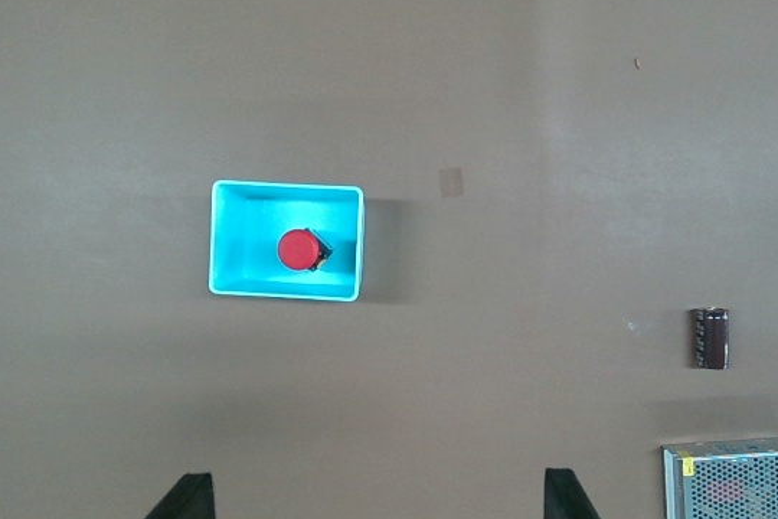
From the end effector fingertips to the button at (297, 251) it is 0.37 meters.
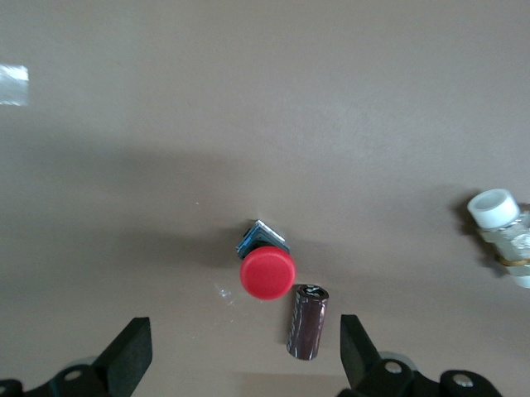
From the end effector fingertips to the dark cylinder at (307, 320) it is 0.13 meters.
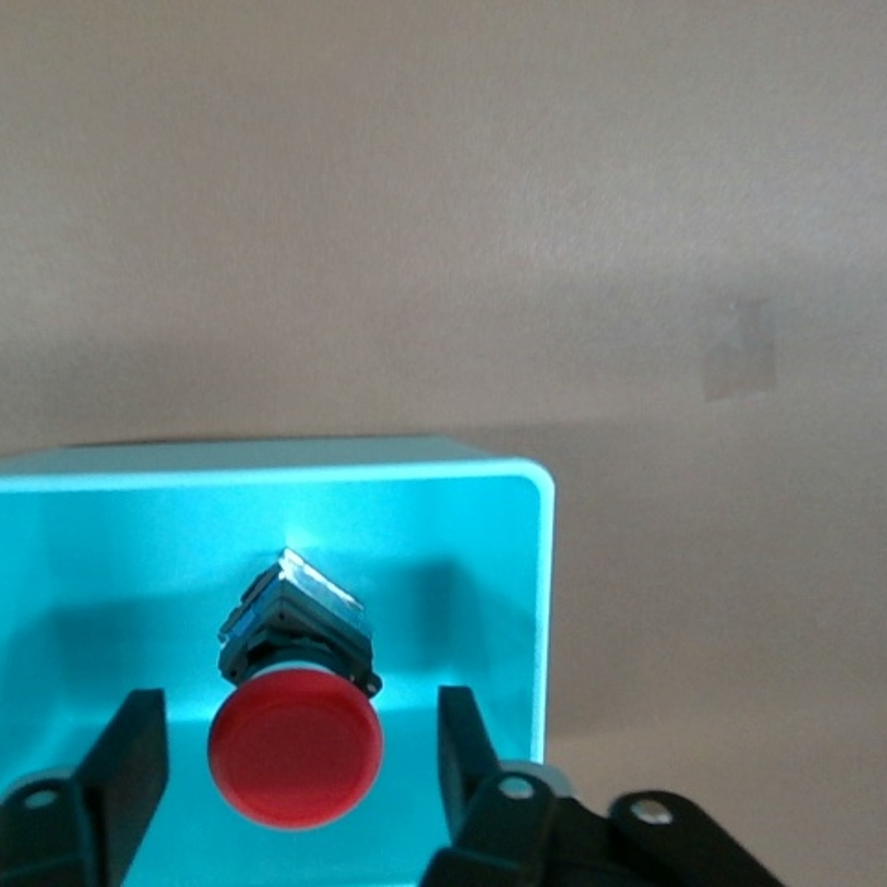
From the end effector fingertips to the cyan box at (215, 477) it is 0.06 meters.
